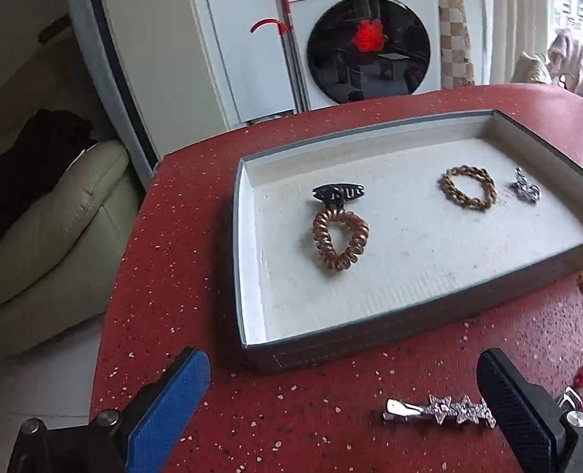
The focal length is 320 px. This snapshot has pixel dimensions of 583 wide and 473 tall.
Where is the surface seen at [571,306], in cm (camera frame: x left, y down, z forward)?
(-17.9, 4.4, 14.6)

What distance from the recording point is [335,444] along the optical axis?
0.449 feet

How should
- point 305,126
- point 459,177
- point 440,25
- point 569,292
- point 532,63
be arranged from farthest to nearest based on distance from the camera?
point 440,25, point 532,63, point 305,126, point 459,177, point 569,292

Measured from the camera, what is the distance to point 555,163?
22.1cm

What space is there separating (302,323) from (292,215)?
0.358 ft

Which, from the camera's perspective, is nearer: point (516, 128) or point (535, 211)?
point (535, 211)

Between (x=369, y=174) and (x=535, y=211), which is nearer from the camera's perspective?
(x=535, y=211)

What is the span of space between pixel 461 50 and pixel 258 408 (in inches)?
59.33

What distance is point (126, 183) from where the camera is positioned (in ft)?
3.198

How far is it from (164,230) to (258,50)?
1.022 meters

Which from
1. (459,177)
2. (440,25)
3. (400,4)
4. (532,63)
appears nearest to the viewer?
(459,177)

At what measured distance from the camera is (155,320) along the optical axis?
0.234 meters

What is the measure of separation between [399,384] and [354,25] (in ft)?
4.021

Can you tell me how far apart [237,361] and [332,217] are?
12.6cm

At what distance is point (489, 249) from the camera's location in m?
0.195

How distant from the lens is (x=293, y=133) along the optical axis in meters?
0.421

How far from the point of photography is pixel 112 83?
810mm

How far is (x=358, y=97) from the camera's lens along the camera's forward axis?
1.196 metres

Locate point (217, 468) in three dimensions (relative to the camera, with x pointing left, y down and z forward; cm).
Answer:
(4.6, 12.5, 14.0)

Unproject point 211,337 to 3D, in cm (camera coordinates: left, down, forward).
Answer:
(5.6, 6.7, 20.9)

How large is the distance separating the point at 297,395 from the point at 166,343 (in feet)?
0.358

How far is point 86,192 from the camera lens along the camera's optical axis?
0.703 m

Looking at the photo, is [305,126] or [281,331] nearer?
[281,331]
